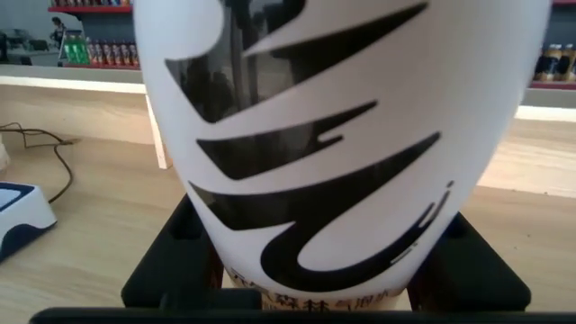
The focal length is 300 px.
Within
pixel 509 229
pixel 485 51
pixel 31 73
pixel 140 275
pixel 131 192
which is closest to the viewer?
pixel 485 51

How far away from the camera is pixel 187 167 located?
0.062 m

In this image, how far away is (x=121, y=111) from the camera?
2.305 feet

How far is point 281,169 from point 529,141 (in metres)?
0.579

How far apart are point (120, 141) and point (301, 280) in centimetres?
79.3

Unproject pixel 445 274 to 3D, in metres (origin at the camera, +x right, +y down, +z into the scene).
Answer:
(0.038, 0.027, 0.071)

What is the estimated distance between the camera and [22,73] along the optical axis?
68.0 centimetres

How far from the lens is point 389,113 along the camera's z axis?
47 mm

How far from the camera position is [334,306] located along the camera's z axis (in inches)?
2.95

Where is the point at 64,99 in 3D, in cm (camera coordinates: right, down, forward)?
(-56.0, -15.3, 74.5)

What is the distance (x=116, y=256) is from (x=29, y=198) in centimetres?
14.9

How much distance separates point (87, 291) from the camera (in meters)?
0.340

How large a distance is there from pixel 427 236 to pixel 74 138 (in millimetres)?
922

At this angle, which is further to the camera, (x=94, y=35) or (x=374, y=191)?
(x=94, y=35)

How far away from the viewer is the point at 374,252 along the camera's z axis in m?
0.064

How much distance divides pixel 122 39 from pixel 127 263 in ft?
7.768

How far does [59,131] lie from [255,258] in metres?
0.966

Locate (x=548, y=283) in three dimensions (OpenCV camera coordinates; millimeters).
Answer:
(311, 147, 354)

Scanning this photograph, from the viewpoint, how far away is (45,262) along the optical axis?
0.381m

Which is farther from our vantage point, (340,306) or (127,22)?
(127,22)

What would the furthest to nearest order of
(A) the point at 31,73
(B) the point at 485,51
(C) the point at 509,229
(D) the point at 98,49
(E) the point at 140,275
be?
(D) the point at 98,49 > (A) the point at 31,73 > (C) the point at 509,229 > (E) the point at 140,275 > (B) the point at 485,51

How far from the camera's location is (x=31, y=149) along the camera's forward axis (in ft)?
2.308

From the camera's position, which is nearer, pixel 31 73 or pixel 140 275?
pixel 140 275
